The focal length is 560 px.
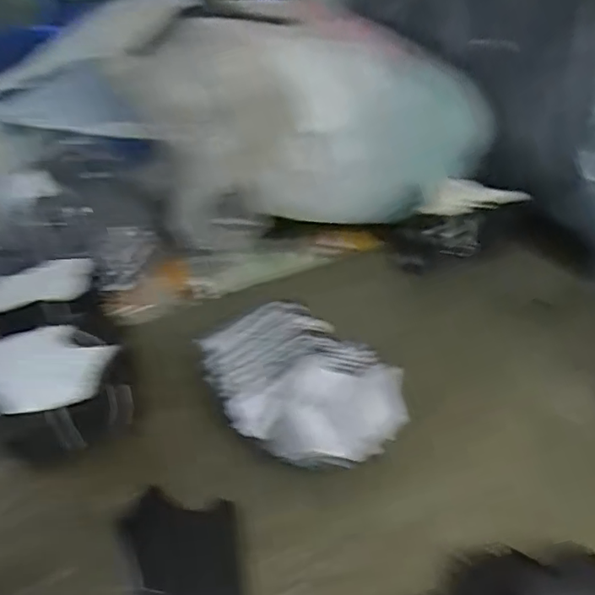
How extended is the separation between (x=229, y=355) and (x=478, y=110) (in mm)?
479

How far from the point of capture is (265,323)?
575 millimetres

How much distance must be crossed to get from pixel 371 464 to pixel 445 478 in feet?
0.227

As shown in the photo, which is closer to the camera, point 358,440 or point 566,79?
point 358,440

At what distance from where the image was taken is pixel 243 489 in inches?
19.63

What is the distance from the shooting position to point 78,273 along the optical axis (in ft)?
2.151

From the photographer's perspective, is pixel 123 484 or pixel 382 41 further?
pixel 382 41

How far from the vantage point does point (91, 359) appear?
49.5cm

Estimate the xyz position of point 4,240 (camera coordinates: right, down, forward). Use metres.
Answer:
(-0.361, -0.069, 0.691)

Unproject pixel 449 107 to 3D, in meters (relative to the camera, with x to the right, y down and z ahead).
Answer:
(0.201, -0.250, 0.769)

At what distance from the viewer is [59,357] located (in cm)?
49.8

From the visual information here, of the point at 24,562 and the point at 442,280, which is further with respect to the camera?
the point at 442,280

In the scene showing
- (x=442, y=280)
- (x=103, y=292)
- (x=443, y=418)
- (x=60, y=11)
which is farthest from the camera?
(x=60, y=11)

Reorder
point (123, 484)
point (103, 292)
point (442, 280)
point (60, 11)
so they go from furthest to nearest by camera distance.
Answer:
point (60, 11), point (442, 280), point (103, 292), point (123, 484)

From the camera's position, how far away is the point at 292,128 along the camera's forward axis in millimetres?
634

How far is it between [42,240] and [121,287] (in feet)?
0.367

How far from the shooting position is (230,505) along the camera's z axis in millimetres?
488

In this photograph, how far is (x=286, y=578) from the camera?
1.446ft

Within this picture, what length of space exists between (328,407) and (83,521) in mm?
242

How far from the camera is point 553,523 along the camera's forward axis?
18.68 inches

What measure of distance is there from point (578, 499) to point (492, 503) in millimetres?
73

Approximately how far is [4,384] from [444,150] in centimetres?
62.2

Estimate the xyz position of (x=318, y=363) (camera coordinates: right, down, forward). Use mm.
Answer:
(19, 61, 514)
